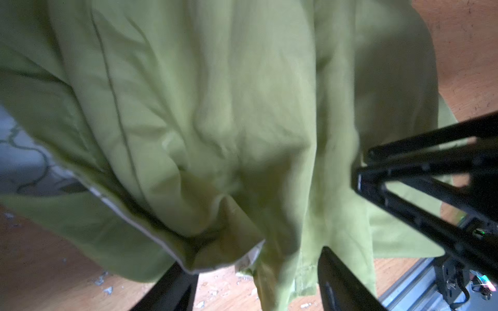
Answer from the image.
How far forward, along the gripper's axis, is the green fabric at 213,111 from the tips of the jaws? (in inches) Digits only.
1.5
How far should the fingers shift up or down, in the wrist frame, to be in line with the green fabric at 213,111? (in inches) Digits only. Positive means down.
-2.6
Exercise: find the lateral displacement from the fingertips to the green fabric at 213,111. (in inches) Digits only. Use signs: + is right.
-0.9
